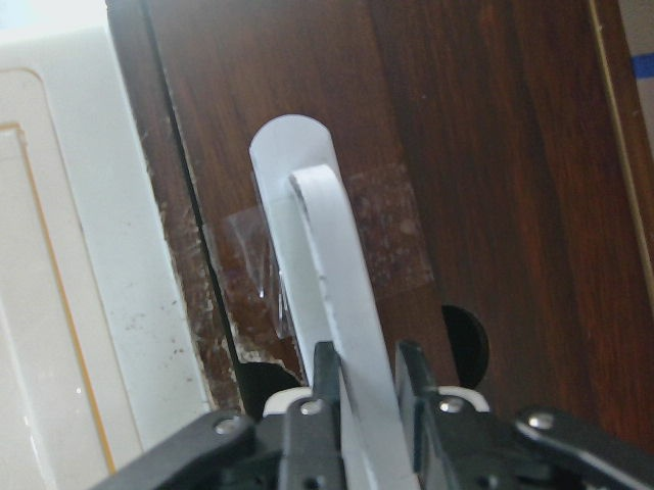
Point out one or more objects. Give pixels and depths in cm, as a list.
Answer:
- white handle [321,246]: 14.4 cm

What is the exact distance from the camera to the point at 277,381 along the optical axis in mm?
178

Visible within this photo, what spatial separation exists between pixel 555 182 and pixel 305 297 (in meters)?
0.116

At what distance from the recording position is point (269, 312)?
177 millimetres

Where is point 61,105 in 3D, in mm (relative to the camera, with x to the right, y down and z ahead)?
(-98, -49, 171)

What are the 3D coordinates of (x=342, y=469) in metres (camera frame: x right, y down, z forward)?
(0.001, 0.041, 0.087)

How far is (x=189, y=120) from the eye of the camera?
173 mm

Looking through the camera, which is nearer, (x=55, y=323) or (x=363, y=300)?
(x=363, y=300)

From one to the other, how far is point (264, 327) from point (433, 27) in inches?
5.30

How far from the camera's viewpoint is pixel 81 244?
17.3cm

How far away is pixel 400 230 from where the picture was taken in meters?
0.187

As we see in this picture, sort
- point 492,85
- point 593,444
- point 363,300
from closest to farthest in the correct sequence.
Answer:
point 593,444, point 363,300, point 492,85

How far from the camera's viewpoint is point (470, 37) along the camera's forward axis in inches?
7.57

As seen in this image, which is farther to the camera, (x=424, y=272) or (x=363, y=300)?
(x=424, y=272)

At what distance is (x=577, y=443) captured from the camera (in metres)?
0.094

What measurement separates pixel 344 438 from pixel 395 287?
0.061 meters

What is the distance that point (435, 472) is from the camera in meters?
0.097

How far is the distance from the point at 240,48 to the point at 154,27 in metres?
0.031
